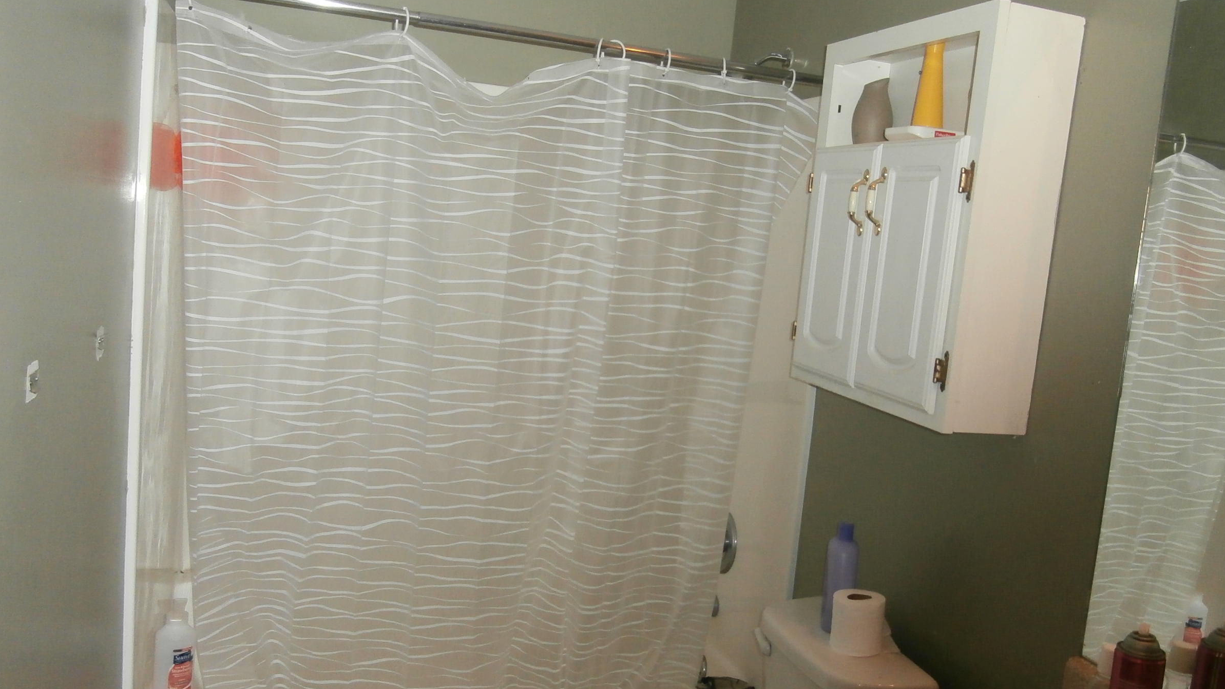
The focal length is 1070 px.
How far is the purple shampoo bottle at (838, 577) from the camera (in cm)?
225.2
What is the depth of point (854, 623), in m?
2.095
